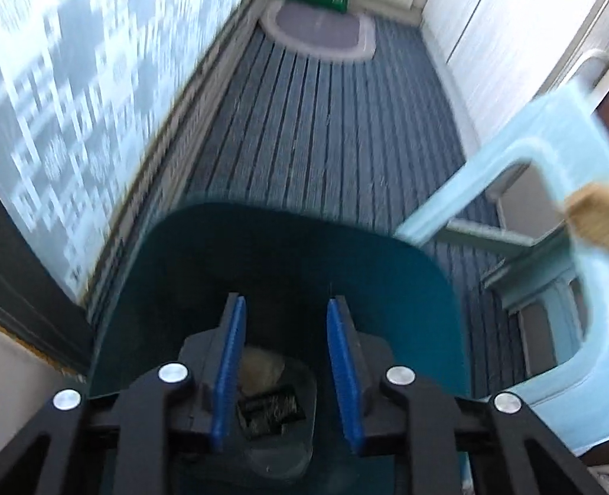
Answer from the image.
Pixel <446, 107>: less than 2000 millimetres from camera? Yes.
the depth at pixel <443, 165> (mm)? About 789 millimetres.
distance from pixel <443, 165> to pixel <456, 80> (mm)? About 315 millimetres.
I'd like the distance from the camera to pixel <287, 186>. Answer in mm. About 634 millimetres.
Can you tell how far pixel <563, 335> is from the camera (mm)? About 484 millimetres.
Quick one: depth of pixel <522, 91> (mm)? About 589 millimetres.
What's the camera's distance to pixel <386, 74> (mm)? About 939 millimetres.
